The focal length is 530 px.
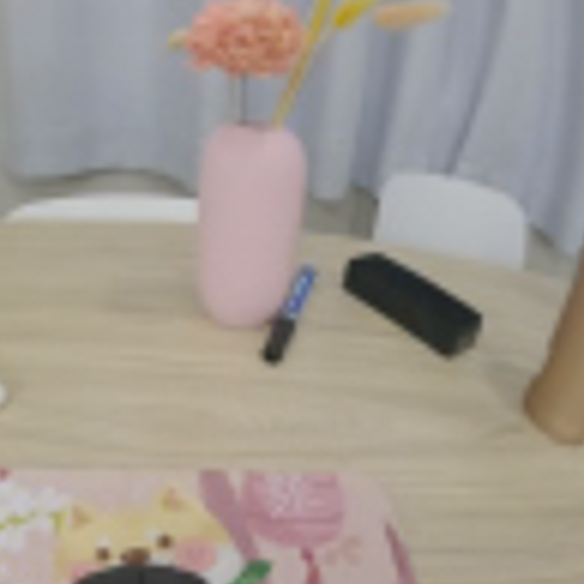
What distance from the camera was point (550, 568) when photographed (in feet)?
0.801

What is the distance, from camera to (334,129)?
0.850m

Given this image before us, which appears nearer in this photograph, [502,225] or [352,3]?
[352,3]

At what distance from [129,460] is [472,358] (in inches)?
11.55

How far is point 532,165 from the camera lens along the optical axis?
100.9 cm

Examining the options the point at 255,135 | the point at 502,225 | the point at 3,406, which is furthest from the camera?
the point at 502,225

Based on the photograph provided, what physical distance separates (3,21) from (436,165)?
0.823 meters

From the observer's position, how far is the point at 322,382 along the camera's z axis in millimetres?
352

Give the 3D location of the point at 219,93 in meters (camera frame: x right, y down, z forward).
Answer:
(-0.095, -0.315, 0.781)

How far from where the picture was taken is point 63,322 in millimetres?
366

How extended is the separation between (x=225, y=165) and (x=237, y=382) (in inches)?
5.50

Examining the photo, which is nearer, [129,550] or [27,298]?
[129,550]

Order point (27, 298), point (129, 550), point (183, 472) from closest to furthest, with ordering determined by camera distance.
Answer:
1. point (129, 550)
2. point (183, 472)
3. point (27, 298)

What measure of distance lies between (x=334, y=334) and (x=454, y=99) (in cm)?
73.5

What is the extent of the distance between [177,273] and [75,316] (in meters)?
0.109

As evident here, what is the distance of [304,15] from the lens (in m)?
0.818

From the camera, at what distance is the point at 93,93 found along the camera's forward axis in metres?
0.835

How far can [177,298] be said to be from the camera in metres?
0.420

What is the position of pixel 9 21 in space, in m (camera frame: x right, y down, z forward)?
(-0.420, -0.492, 0.706)

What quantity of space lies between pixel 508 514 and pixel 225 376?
0.201 metres

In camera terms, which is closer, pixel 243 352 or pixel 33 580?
pixel 33 580

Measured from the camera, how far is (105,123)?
0.868 meters

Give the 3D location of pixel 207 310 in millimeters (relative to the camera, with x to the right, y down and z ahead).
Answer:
(-62, 13, 387)
